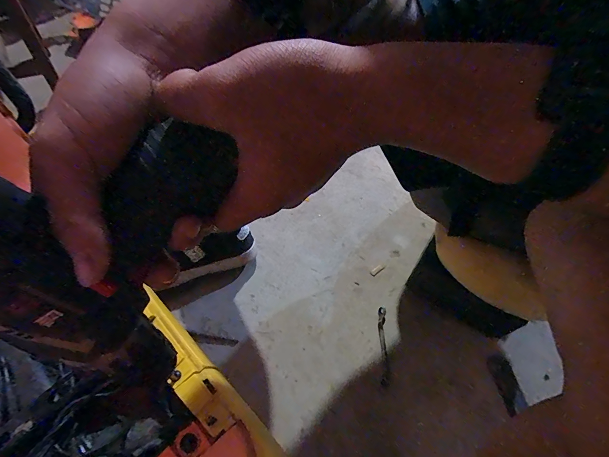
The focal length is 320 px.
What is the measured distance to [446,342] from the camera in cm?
59.0

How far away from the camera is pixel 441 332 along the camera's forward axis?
0.60m

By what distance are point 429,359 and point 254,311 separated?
0.33m

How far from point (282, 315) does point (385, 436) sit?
10.04 inches

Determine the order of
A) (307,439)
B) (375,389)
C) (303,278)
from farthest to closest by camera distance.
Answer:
(303,278) → (375,389) → (307,439)

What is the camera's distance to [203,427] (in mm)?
251

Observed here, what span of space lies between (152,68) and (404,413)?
0.57 m

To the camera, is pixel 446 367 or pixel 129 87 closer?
pixel 129 87

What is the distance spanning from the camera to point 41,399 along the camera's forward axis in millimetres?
282

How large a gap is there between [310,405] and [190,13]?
528 mm

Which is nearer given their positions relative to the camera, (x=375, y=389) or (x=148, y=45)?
(x=148, y=45)

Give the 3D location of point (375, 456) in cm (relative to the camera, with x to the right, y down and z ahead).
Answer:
(10.5, 34.1, 48.1)

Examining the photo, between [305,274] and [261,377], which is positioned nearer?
[261,377]

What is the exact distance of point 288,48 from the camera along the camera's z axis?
0.14 metres

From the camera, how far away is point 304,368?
0.55 meters

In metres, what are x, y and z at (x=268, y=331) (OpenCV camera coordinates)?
(-0.065, 0.187, 0.586)

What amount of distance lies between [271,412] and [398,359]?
0.24 m

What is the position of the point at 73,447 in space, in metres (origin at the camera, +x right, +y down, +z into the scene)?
(-0.191, 0.181, 0.267)

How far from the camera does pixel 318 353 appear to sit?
568 millimetres

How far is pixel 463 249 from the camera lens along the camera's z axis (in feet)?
1.62

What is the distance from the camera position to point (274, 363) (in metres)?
0.55

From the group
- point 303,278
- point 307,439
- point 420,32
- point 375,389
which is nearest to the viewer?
point 420,32

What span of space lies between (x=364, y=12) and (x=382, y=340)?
0.51m
